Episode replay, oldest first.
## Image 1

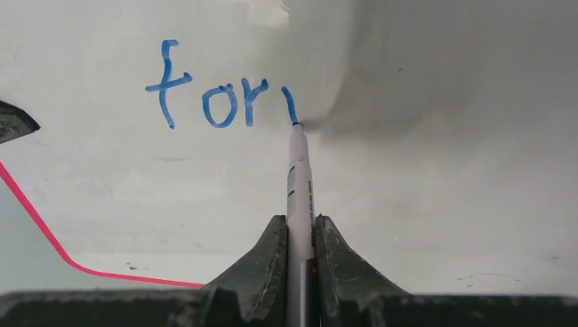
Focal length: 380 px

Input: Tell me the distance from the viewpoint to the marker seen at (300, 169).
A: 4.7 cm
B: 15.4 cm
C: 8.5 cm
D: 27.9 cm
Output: B
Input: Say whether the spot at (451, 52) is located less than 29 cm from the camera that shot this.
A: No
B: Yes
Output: B
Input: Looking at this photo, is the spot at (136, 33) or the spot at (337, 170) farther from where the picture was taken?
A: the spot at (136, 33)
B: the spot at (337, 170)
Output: B
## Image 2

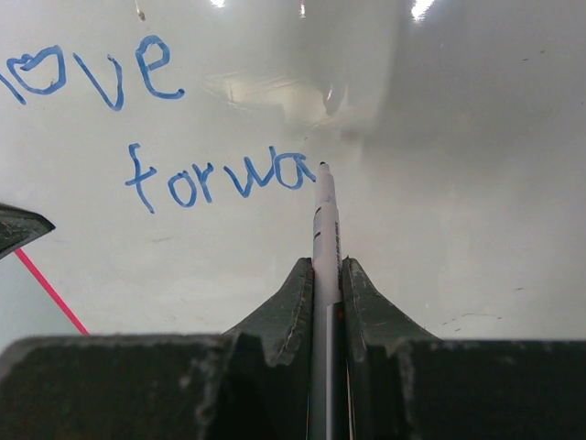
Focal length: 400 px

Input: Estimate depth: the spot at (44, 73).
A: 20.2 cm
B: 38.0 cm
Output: A
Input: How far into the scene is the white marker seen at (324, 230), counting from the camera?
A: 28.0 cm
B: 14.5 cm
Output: B
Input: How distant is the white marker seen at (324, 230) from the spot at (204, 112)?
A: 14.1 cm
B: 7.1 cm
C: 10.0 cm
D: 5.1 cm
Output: C
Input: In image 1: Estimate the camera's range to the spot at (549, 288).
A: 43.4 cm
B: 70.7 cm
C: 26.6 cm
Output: C
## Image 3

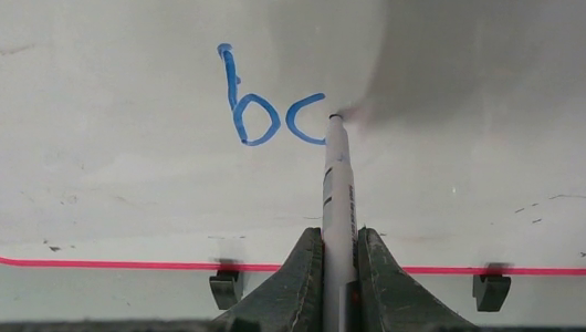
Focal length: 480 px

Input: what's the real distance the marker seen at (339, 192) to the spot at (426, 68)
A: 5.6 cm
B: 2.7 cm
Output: A
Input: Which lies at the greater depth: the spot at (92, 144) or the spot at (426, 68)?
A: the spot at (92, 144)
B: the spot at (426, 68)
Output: A
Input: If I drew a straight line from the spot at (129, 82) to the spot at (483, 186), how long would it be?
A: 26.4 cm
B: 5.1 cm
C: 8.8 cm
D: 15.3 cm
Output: D
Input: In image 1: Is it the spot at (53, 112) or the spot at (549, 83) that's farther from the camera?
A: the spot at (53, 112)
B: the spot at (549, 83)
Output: A
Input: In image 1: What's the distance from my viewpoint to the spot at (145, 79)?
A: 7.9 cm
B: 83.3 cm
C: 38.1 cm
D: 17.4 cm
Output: D
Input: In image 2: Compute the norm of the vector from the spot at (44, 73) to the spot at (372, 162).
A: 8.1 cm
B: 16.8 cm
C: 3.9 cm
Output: B
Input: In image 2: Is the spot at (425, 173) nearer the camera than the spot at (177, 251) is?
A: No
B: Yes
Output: B
